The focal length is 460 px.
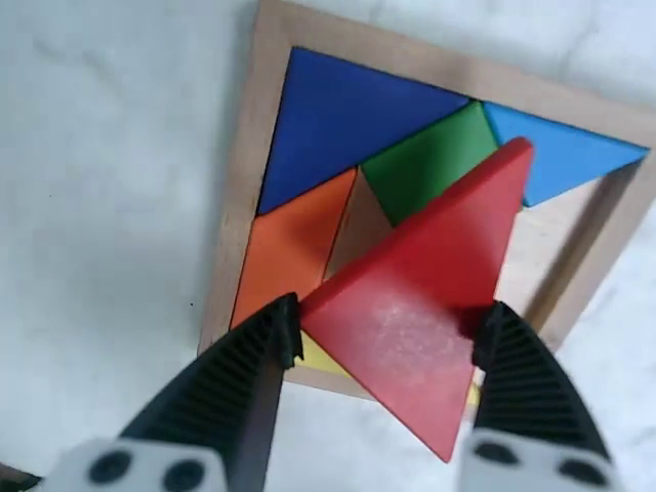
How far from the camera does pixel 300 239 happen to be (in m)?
0.163

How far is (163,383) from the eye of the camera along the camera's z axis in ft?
0.660

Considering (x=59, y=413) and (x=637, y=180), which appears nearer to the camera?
(x=637, y=180)

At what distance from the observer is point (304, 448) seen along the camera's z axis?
21.5 cm

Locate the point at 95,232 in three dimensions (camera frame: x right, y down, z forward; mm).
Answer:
(-81, -2, 168)

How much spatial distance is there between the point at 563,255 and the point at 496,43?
0.078 metres

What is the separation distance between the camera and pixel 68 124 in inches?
6.01

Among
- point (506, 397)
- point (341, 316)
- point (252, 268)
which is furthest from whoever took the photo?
point (252, 268)

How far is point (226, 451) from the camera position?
81 millimetres

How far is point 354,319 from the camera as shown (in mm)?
132

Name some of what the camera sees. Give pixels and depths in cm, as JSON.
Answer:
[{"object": "dark blue triangle", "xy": [343, 117], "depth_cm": 14.4}, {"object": "square wooden tray", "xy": [238, 219], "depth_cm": 16.0}, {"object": "red triangle", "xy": [420, 297], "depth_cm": 13.1}, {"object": "light blue triangle", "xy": [564, 154], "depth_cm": 14.6}]

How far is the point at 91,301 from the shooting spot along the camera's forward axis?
183mm

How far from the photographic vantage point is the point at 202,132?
151 millimetres

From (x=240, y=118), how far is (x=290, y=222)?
0.038m

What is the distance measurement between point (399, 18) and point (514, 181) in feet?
0.196

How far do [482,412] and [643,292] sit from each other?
123 mm

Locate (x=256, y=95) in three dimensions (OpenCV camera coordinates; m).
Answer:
(-0.020, -0.044, 0.143)

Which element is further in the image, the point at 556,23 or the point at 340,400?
the point at 340,400
